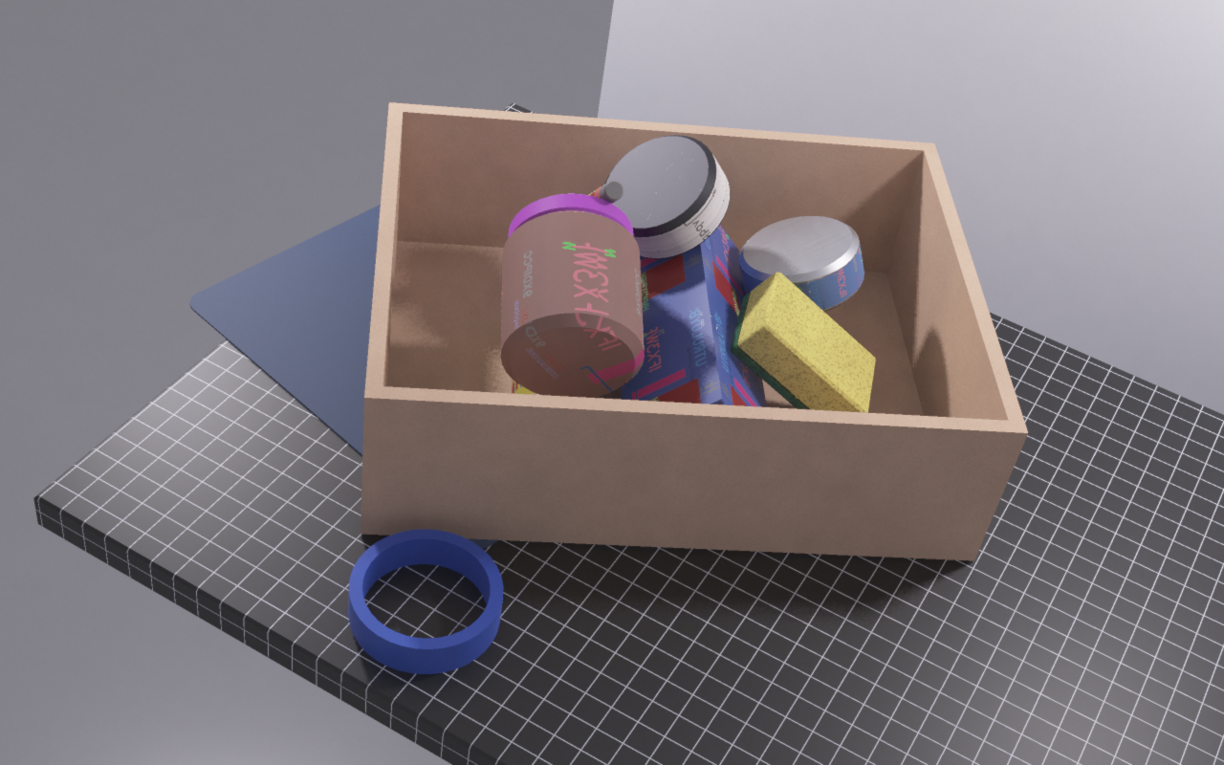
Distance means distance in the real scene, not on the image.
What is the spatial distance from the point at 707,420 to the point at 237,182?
169.2cm

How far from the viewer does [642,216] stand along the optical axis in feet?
3.656

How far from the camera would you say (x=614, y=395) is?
115.6 centimetres

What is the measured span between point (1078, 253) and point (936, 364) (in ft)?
1.145

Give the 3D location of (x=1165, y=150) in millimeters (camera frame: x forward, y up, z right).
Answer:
(1345, 188, 450)

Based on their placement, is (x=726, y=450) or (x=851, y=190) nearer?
(x=726, y=450)

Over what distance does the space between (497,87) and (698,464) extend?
1881 millimetres

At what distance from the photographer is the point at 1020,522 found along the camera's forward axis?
1121mm

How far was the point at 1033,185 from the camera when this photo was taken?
1425 millimetres

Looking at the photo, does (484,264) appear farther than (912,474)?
Yes

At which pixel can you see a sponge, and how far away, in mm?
[801, 350], 1074 mm

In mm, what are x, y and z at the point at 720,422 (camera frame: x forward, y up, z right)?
(987, -24, 65)

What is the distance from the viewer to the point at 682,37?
4.991ft

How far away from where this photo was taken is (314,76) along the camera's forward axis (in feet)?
9.026

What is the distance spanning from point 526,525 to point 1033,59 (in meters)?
0.621

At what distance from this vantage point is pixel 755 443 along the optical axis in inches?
39.40

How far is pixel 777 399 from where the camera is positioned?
3.850 feet

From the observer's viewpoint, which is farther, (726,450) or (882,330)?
(882,330)
